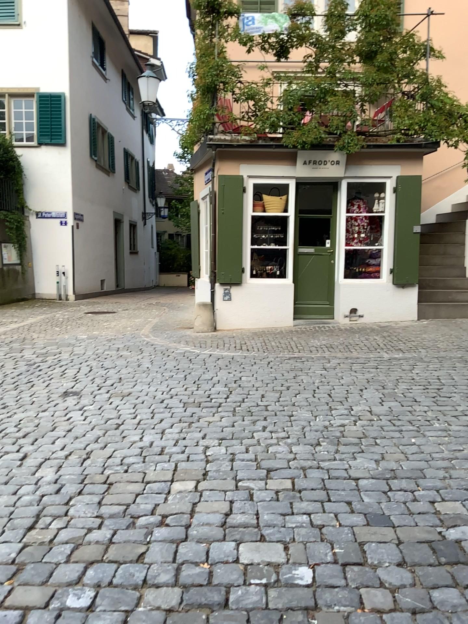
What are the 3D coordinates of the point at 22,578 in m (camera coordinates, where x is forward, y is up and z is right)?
(2.16, -1.12, -0.89)

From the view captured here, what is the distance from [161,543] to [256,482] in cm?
73

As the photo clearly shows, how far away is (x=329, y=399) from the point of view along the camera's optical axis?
448cm

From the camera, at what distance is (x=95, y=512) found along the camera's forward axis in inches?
105

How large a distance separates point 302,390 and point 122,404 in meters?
1.63

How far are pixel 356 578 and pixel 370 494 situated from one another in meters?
0.73

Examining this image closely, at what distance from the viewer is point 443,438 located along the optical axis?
3529 mm

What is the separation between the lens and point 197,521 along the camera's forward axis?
2549 mm

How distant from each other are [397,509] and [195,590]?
1.15 m

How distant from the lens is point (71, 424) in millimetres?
3990

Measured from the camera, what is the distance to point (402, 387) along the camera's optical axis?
4.78 metres

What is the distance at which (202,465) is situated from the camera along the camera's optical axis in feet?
10.5

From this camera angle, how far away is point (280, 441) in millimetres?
3561

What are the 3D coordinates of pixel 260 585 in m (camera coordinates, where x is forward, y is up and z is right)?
(2.07, -1.10, 0.10)

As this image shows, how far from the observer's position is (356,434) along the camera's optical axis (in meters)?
3.67

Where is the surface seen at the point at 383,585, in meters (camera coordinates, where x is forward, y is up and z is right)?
(2.06, -1.09, 0.59)
